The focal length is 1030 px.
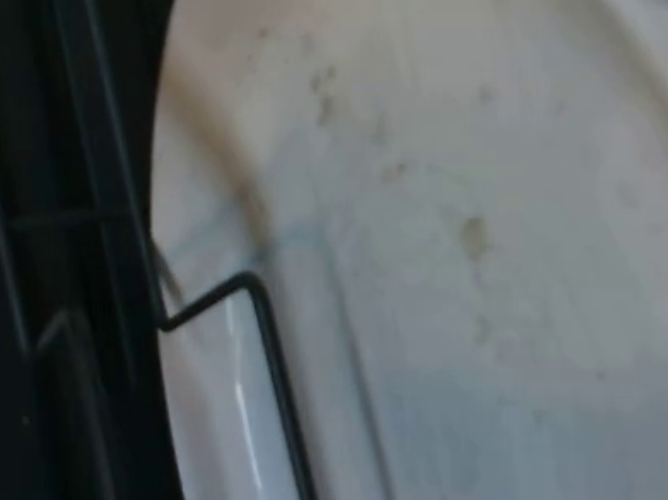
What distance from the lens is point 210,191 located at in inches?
9.70

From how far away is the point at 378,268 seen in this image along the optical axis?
0.205 m

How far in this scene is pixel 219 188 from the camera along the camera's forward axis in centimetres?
24.5

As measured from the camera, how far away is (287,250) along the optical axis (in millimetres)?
232

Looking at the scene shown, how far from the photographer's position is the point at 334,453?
0.752 ft

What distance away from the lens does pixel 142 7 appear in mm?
303

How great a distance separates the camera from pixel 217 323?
25.5 centimetres

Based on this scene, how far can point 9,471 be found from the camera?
255mm

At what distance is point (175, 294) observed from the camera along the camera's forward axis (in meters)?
0.260
